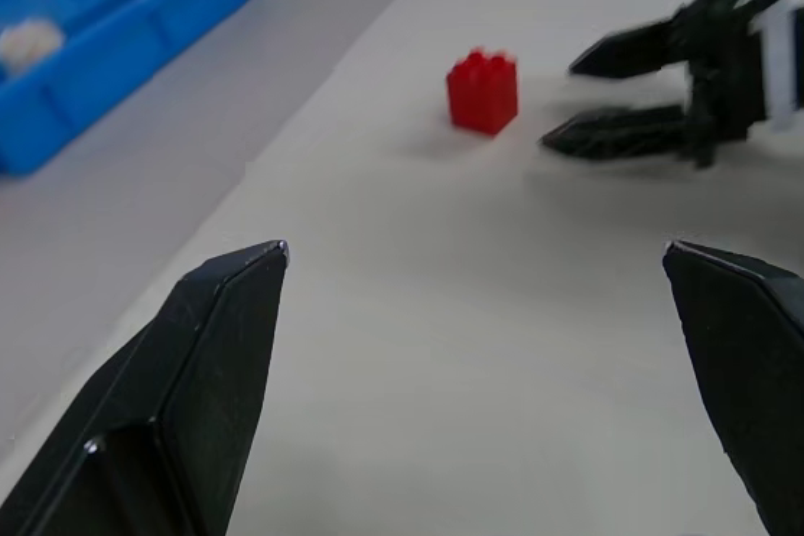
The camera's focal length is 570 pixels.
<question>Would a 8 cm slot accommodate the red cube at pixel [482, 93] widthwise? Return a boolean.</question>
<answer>true</answer>
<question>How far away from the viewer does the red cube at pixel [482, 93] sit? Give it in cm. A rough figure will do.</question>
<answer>33</answer>
